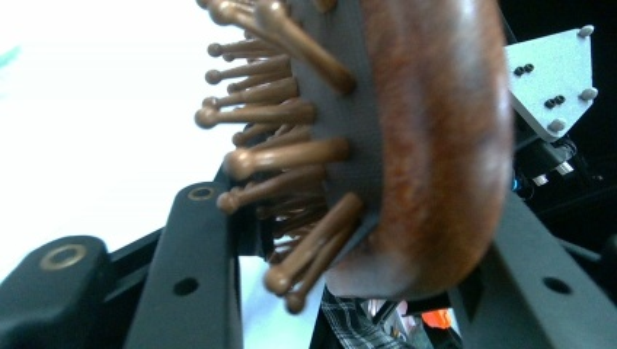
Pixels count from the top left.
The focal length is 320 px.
Q: I need to know if the surface at (111, 213) is closer than 0.4 metres to the camera.
A: yes
Q: Determine whether the surface at (524, 106) or the surface at (184, 178) is closer to the camera.
A: the surface at (524, 106)
Q: Which has the larger depth value, the surface at (546, 47) or the surface at (306, 323)?
A: the surface at (306, 323)
Q: What's the z-distance of the surface at (47, 181) from the camera?
A: 0.185 metres
Q: For the log: distance between the surface at (457, 55) and the surface at (47, 181)?
A: 0.225 metres
